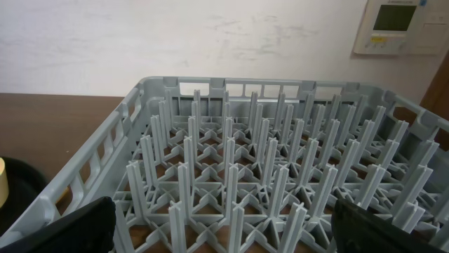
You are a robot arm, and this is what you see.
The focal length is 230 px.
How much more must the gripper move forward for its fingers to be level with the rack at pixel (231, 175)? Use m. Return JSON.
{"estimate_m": 0.13}
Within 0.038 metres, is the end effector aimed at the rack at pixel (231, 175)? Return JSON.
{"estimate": false}
